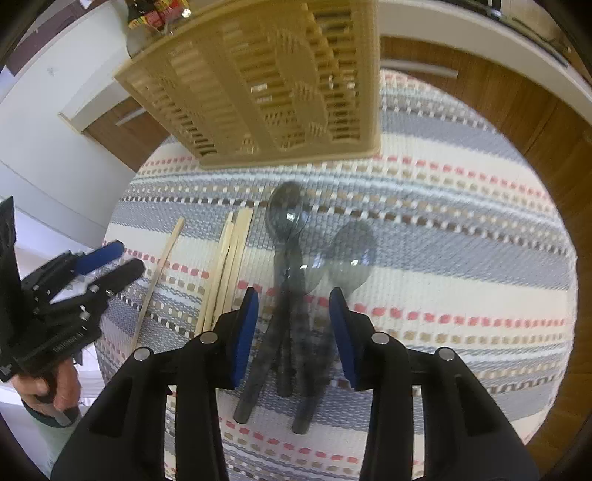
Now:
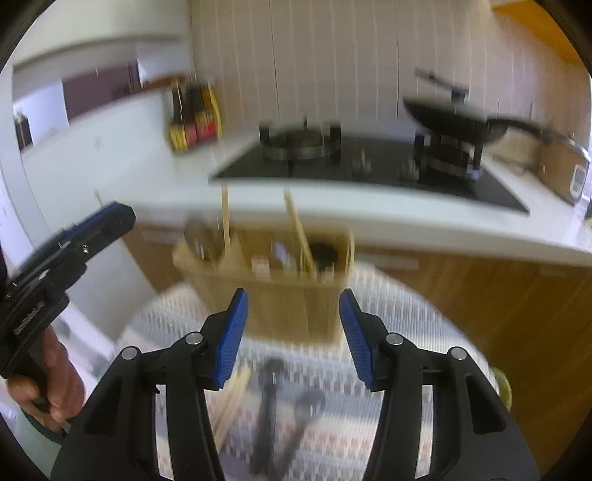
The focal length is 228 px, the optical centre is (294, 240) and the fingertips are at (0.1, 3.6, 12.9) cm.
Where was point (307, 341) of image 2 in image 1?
[332, 156]
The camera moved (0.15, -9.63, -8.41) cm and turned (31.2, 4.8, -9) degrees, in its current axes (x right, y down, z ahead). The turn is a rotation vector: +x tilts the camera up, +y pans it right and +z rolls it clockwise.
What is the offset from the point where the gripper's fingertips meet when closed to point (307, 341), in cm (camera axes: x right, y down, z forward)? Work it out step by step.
In image 1: (332, 156)
Lens distortion: too large to triangulate
Estimated depth ≈ 27.2 cm
Right of the camera ≈ 1.6 cm
Down from the camera ≈ 12.9 cm
From the fingertips = (right, down, depth) - fingertips = (1.6, 12.9, 27.2) - (0.1, 3.6, 12.9) = (1.5, 9.3, 14.3) cm
Between the fingers? no
